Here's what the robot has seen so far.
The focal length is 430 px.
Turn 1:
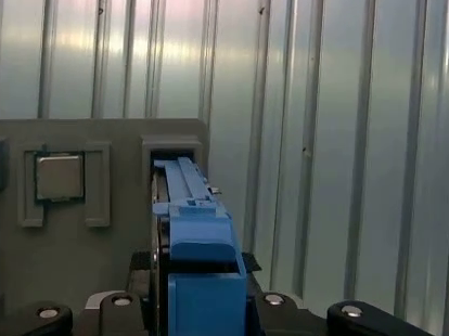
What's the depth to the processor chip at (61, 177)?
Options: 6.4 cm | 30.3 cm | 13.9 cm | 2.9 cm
30.3 cm
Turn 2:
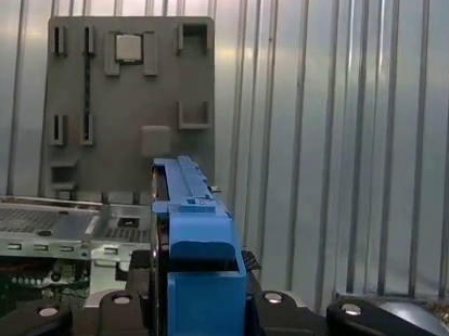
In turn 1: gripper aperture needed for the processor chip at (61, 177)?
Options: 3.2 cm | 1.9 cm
3.2 cm
